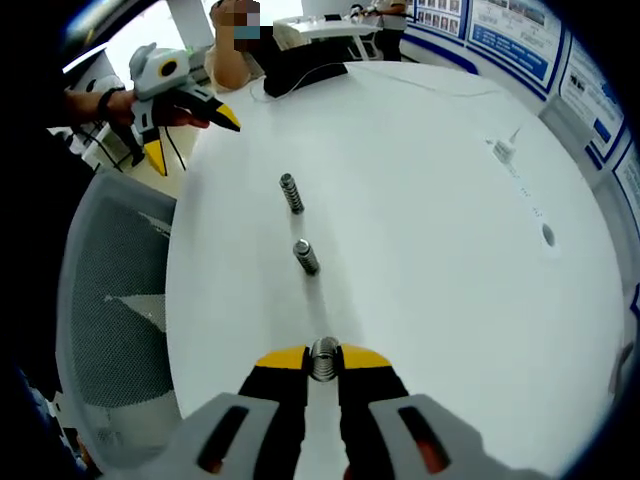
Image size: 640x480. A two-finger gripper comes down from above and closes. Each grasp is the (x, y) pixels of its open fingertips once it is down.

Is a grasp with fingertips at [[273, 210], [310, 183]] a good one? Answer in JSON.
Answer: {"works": true}

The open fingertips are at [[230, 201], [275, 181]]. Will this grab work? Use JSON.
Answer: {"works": false, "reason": "misses"}

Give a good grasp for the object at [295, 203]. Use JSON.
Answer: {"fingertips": [[276, 202], [307, 190]]}

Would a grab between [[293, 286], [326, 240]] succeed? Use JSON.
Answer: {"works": true}

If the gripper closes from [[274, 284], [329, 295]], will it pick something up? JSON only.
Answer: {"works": false, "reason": "misses"}

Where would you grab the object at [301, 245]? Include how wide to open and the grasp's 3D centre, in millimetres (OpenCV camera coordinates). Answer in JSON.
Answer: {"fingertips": [[289, 270], [326, 252]], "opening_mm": 38, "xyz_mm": [-15, 12, 194]}

